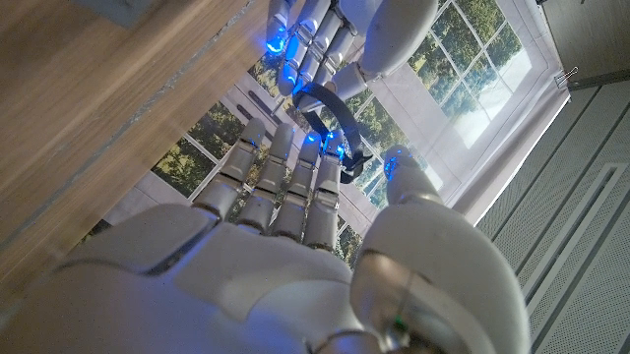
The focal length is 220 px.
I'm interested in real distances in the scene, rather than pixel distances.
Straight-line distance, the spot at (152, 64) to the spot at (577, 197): 195 cm.
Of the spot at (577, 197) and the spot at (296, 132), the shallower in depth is the spot at (296, 132).
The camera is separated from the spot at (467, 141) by 79 cm.
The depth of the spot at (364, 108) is 68 cm.
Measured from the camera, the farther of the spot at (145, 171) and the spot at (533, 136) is the spot at (533, 136).
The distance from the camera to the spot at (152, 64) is 25 cm.
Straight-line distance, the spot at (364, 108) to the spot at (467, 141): 42 cm.
